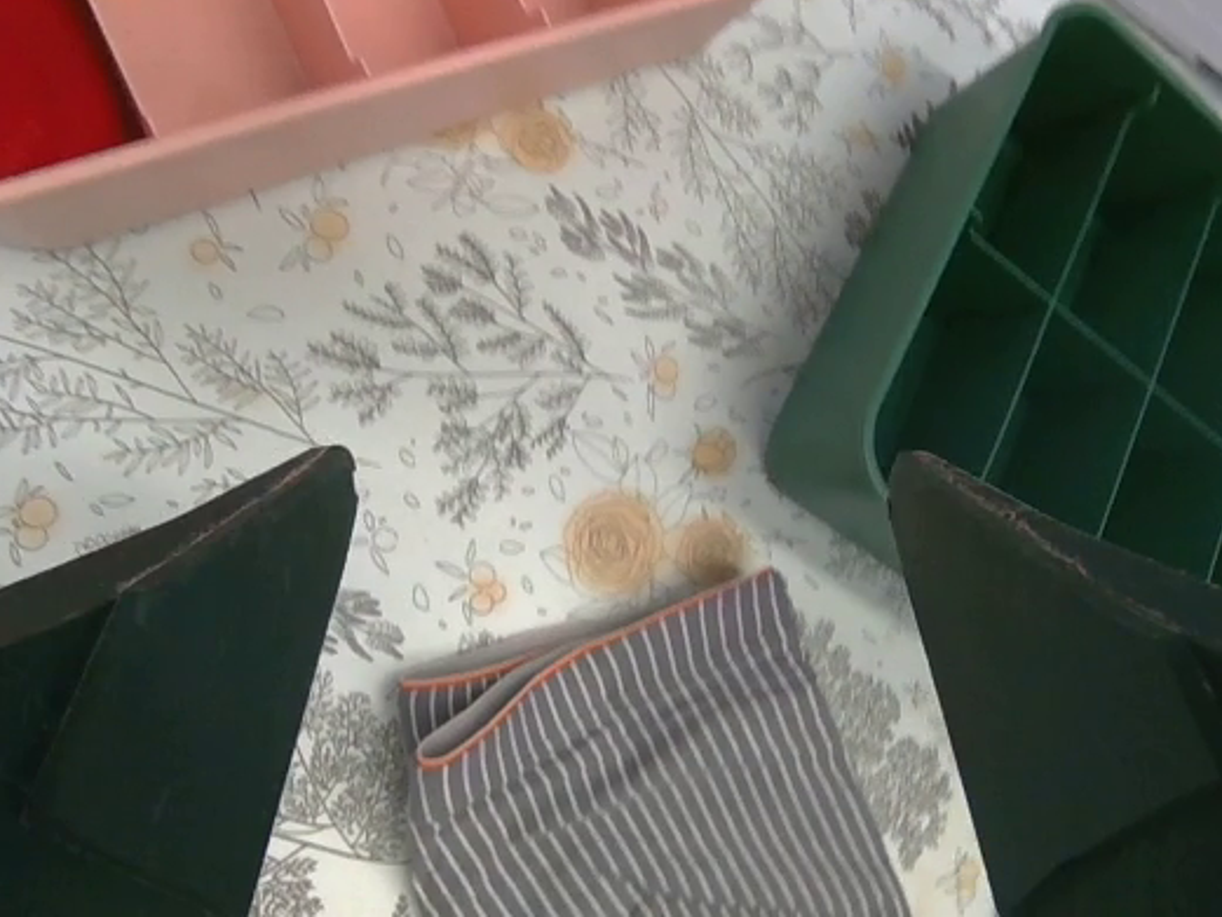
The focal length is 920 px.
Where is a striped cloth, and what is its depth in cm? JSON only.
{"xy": [643, 765], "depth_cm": 32.4}
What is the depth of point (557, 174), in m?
0.365
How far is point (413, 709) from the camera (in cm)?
30.1
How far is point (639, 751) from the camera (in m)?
0.324
